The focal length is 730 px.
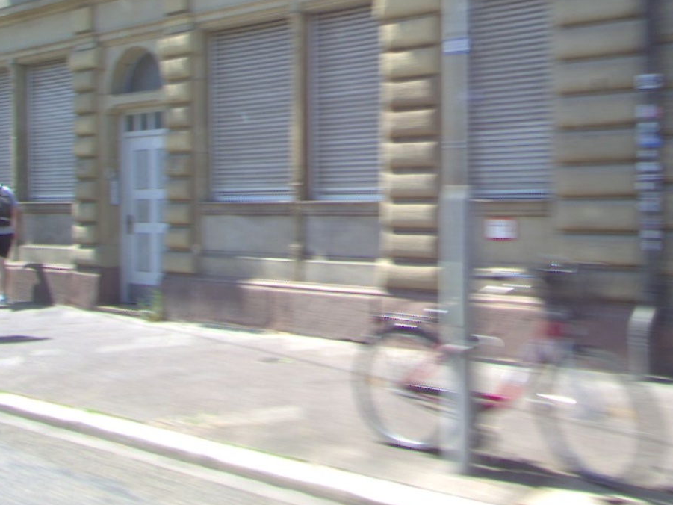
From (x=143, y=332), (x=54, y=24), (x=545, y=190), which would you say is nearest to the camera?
(x=545, y=190)

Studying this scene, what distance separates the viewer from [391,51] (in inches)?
281

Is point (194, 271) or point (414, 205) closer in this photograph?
point (414, 205)

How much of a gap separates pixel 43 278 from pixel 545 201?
7.52m

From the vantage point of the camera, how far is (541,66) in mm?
6434

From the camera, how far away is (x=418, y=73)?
6.88m

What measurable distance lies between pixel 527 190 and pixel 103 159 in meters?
6.05

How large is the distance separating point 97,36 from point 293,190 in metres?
3.95

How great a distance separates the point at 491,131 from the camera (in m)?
6.76

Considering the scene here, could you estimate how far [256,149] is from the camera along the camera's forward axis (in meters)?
8.73

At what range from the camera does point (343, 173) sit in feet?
25.9

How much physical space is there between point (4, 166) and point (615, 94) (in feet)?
31.9

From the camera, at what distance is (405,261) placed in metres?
7.17

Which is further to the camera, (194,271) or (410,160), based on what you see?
(194,271)

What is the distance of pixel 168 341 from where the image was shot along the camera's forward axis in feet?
26.1

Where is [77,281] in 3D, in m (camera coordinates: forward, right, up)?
(10.39, -3.44, -0.35)

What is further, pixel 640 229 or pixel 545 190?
pixel 545 190

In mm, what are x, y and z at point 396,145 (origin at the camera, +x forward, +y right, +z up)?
(7102, 592, 1012)

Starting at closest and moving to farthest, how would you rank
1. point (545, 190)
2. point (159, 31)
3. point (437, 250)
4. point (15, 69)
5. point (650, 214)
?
point (650, 214) < point (545, 190) < point (437, 250) < point (159, 31) < point (15, 69)

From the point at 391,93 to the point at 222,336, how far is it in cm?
311

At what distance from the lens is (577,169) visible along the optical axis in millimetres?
5978

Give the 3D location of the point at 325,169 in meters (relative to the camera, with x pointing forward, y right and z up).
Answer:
(8.08, -0.11, 0.88)

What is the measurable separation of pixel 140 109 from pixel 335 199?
3.46 m
